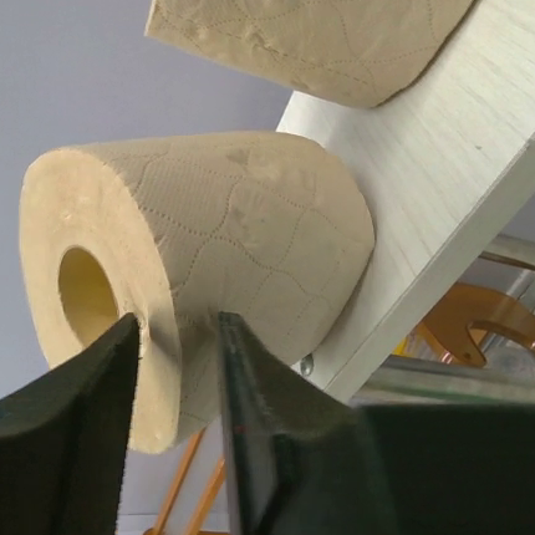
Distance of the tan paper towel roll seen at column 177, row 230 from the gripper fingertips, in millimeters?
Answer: Something like 29 mm.
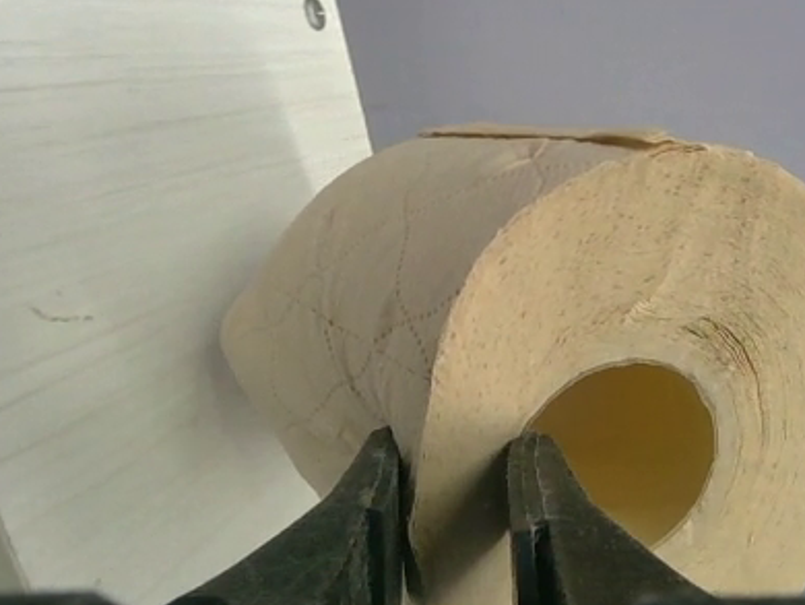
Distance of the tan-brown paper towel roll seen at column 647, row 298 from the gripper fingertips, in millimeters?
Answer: Something like 42 mm.
